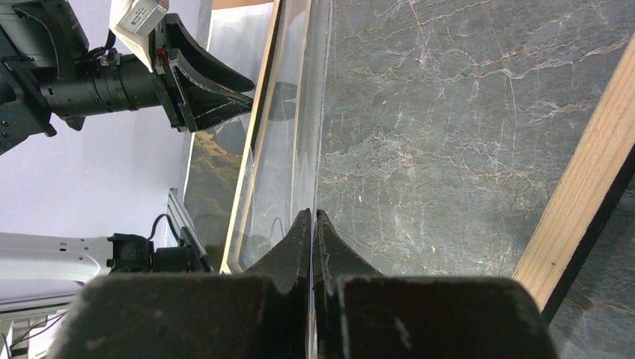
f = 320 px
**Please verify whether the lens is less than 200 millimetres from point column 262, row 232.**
no

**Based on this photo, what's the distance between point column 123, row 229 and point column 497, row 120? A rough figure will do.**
They're about 920 millimetres apart.

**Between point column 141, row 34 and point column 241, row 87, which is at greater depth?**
Point column 241, row 87, it's more distant.

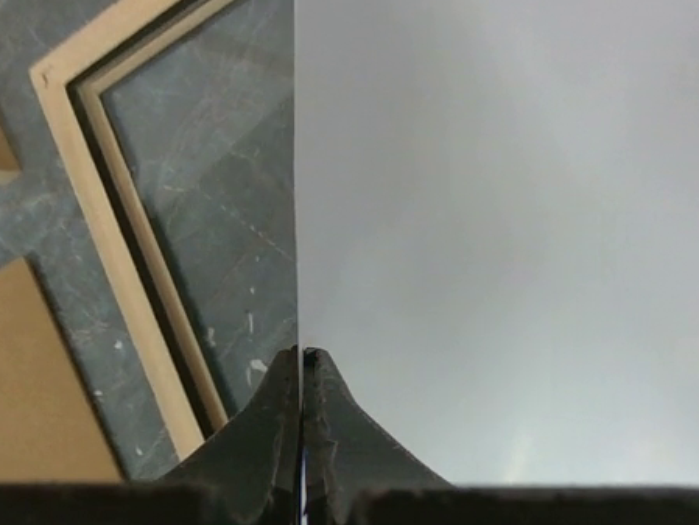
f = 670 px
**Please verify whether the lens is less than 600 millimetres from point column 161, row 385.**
yes

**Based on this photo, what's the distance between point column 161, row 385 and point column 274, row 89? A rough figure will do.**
They're about 123 millimetres apart.

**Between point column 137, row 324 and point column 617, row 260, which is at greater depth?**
Point column 137, row 324, it's more distant.

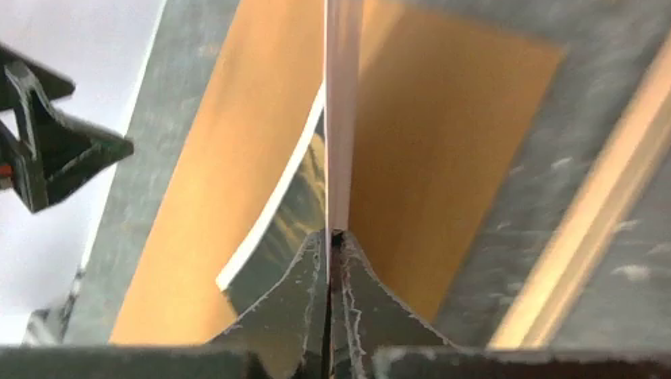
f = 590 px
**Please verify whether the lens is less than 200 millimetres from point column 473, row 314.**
no

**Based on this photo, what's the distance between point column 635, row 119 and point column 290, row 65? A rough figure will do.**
They're about 271 millimetres apart.

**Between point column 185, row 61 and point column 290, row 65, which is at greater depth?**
Point column 185, row 61, it's more distant.

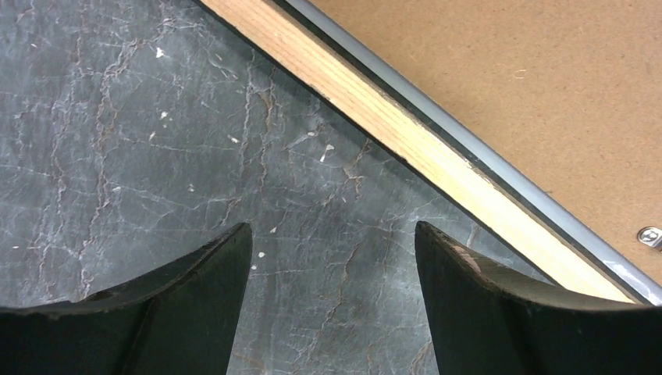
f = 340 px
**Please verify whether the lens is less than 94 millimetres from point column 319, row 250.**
no

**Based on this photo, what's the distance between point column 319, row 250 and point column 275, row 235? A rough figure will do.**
They're about 23 millimetres apart.

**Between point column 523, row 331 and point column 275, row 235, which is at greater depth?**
Point column 275, row 235, it's more distant.

